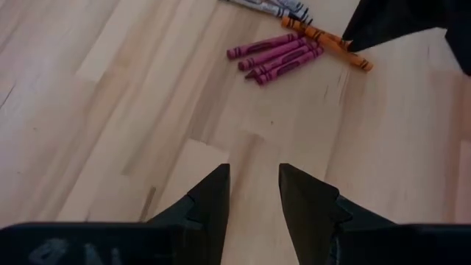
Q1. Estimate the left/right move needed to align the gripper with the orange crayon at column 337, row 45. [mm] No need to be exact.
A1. Right: 97mm.

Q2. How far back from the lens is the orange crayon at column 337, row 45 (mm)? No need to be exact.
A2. 255mm.

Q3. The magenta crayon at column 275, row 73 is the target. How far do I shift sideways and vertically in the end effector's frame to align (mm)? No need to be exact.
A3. Right: 28mm, then up: 32mm.

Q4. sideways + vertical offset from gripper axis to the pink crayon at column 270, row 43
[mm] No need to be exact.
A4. Right: 24mm, then up: 60mm.

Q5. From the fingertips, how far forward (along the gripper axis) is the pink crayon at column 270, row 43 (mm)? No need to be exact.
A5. 169mm.

